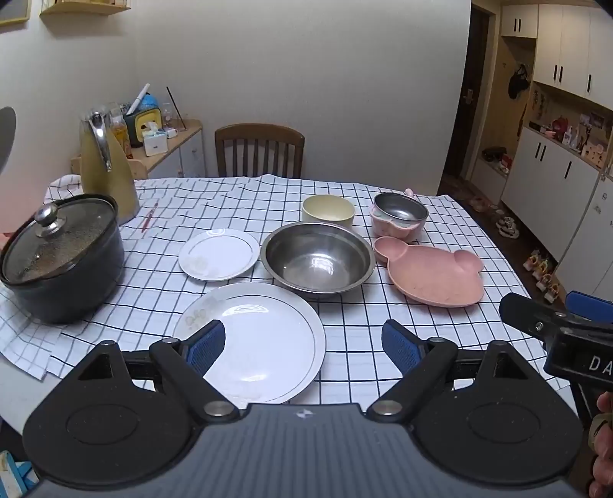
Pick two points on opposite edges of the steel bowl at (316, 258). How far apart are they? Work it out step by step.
Physical size ≈ 18.7 cm
Opposite edges: (260, 256), (375, 260)
Apparent size = √((375 - 260)² + (260 - 256)²) = 115 px
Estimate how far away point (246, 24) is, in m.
0.950
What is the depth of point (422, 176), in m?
1.429
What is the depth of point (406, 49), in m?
1.009
